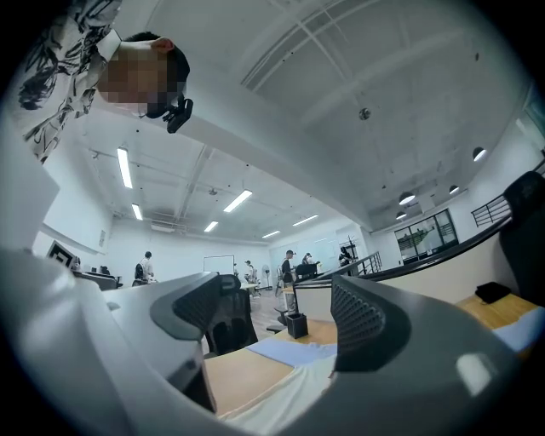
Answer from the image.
Prompt: Straight-line distance, the surface at (248,166) to the surface at (295,115)? Roughly is fine.
Response: roughly 1.7 metres

Prompt: Let me know whether the surface at (184,215) is farther from the camera than 8 metres. Reply YES or NO.
Response: NO

Prompt: nearer the camera? the surface at (295,115) or the surface at (375,234)
Response: the surface at (295,115)

